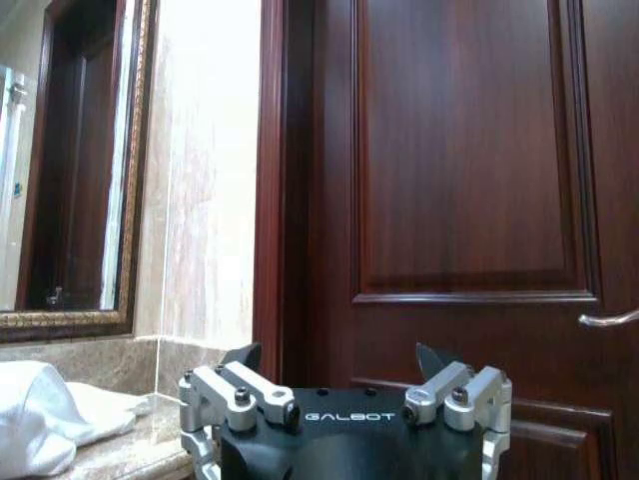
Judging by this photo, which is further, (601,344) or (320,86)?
(320,86)

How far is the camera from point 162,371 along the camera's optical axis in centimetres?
87.9

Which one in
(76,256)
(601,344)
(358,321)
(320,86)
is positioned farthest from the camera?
(76,256)

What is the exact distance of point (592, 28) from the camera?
0.559 metres

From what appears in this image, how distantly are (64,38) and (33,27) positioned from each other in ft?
1.045

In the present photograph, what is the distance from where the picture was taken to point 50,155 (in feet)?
5.165

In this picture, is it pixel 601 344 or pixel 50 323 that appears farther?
pixel 50 323

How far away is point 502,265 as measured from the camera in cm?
59.6

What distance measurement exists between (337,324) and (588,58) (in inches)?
23.69

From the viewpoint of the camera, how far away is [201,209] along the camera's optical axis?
91.2 cm

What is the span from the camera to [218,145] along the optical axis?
0.909 m

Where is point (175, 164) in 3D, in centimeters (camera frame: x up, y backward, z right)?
(18.4, -100.1, -46.8)

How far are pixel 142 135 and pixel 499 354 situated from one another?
969mm

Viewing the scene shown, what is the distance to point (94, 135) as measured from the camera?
4.967 ft

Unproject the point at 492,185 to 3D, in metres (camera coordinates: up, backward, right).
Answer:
(0.083, -0.618, 0.318)

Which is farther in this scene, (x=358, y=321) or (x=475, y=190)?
(x=358, y=321)

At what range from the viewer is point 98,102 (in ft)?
4.994

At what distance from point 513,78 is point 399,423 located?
657mm

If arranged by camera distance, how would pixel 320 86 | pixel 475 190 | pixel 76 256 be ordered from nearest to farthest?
1. pixel 475 190
2. pixel 320 86
3. pixel 76 256

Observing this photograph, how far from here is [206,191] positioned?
912 millimetres

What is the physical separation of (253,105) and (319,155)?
8.10 inches

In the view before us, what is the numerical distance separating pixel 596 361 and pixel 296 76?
2.429ft

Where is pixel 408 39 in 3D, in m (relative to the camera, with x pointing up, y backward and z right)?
(0.348, -0.736, 0.189)
